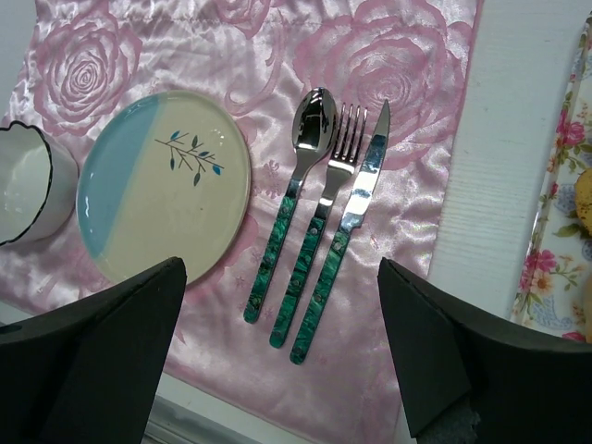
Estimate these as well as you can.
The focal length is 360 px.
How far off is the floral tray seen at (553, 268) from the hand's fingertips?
21.7cm.
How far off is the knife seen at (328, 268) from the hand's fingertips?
15.7cm.
